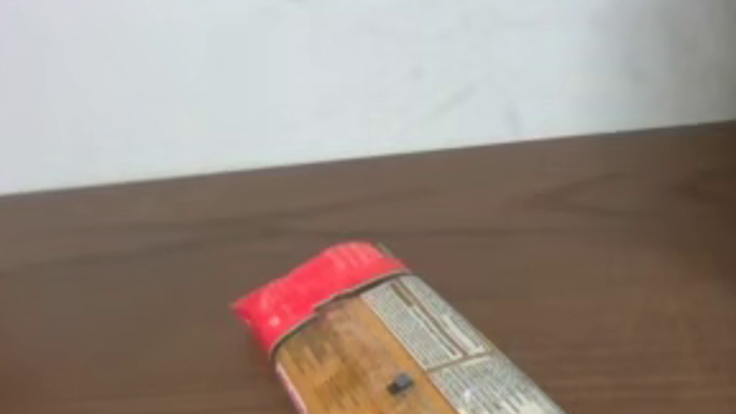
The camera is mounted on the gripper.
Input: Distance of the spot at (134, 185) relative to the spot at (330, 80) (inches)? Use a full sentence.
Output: In the real scene, the spot at (330, 80) and the spot at (134, 185) are separated by 7.3 inches, point to point.
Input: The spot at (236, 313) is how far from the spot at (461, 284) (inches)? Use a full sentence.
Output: The 3D distance between the spot at (461, 284) and the spot at (236, 313) comes to 5.0 inches.
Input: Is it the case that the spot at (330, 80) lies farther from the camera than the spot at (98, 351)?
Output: Yes
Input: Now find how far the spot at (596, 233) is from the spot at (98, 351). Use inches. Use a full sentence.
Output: From the spot at (98, 351) to the spot at (596, 233) it is 11.2 inches.
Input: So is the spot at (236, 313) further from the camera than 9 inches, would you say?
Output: Yes
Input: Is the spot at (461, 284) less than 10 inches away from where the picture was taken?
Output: No
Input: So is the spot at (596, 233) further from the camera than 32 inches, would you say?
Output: No
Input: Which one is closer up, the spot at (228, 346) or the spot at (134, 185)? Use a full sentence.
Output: Checking the spot at (228, 346) against the spot at (134, 185), the one with less depth is the spot at (228, 346).
